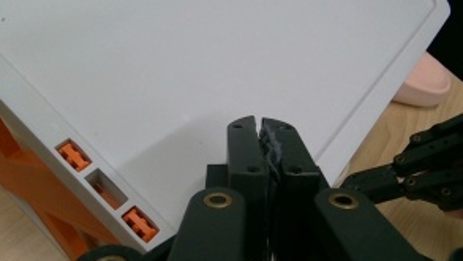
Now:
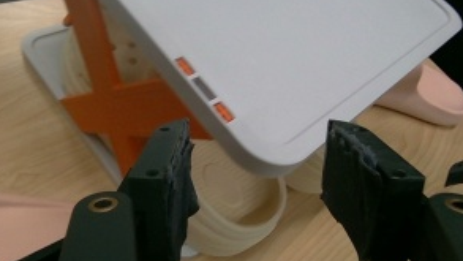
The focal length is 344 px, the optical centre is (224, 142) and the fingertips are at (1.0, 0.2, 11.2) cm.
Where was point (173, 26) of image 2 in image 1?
[56, 84]
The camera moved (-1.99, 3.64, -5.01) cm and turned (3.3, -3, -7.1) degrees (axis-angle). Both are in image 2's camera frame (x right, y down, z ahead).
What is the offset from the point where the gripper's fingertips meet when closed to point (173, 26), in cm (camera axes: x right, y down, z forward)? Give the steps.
In image 1: (56, 84)
Lens distortion: small
With the camera's turn undone = (56, 84) rotated by (-3.3, 3, 7.1) degrees = (86, 87)
Shift in x = 86 - 173 = -87 px
Pixels from centre = 86 - 224 = -138 px
Depth = (focal length * move right - pixels from centre * move ahead) / shift = (344 * (-1.99) - (-138) * (-5.01)) / (-87) = (-684.56 - 691.38) / (-87) = -1375.94 / (-87) = 15.8 cm
Right of the camera = (x - centre x) * depth / focal length = (173 - 224) * 15.8 / 344 = -2.3 cm
Down from the camera = (y - centre y) * depth / focal length = (26 - 142) * 15.8 / 344 = -5.3 cm
From the fingertips = (right, down, depth) - fingertips = (-2.3, -5.3, 15.8) - (1.0, 0.2, 11.2) = (-3.3, -5.5, 4.6) cm
Is that point where the fingertips would close? no
